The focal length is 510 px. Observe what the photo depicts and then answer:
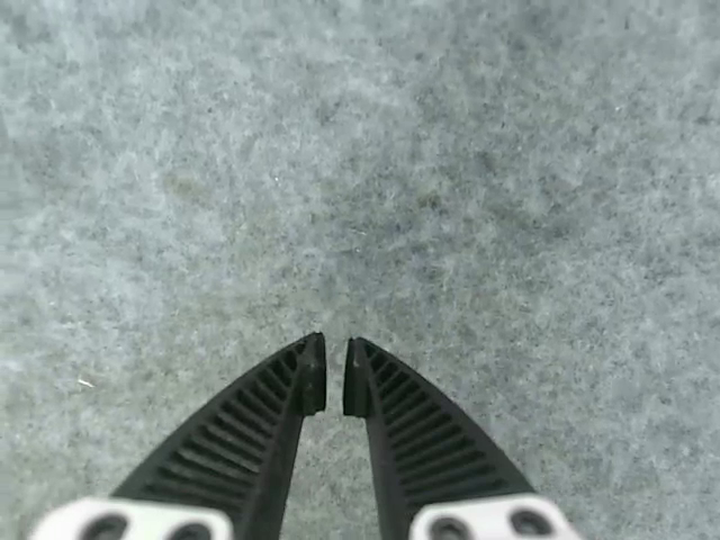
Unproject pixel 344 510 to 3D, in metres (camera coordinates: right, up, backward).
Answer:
(-0.003, -0.074, -0.154)

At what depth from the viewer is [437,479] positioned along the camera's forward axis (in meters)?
0.084

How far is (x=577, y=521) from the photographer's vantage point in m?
0.155

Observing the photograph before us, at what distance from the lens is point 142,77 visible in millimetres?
147

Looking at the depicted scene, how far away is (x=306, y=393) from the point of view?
115 mm

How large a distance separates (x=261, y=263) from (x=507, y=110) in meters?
0.084

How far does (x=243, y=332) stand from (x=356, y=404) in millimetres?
49

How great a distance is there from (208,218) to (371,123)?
5.5 cm

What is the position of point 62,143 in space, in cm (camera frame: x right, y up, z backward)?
(-8.4, 3.5, -14.8)

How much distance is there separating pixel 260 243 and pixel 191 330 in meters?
0.033

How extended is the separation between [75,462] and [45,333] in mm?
40

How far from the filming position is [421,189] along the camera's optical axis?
0.148 metres

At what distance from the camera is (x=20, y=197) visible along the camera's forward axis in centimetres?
14.9

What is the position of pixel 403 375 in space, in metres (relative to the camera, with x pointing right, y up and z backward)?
(0.011, -0.025, -0.114)

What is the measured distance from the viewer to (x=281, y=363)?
0.115 metres

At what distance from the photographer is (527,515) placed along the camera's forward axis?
0.245ft

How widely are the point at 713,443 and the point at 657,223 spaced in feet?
0.228

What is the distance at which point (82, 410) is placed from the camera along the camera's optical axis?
15.3cm
